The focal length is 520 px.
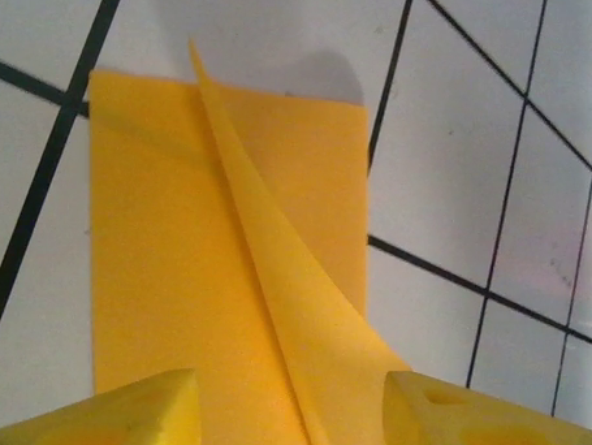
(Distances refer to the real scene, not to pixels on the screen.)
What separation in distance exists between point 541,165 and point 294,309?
0.181 metres

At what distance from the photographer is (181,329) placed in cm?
13.8

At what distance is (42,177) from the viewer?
113 millimetres

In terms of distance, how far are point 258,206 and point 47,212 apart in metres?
0.058

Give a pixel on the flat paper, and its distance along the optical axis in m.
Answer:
(168, 256), 0.134 m

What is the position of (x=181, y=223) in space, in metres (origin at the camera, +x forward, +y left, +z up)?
(0.136, 0.030, 0.000)

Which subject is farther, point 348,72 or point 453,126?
point 453,126

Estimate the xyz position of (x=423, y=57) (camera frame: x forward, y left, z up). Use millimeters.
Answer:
(201, -50, 65)

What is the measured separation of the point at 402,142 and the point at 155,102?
0.332ft

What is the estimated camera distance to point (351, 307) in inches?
7.09

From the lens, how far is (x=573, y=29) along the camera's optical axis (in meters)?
0.293

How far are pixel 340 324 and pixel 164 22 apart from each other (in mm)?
109

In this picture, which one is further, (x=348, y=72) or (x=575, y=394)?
(x=575, y=394)

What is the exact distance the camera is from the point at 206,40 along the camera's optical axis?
137 mm

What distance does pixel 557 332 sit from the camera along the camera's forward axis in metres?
0.298

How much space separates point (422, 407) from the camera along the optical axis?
0.250 feet

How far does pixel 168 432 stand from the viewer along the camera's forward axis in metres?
0.072

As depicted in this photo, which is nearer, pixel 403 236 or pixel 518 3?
pixel 403 236
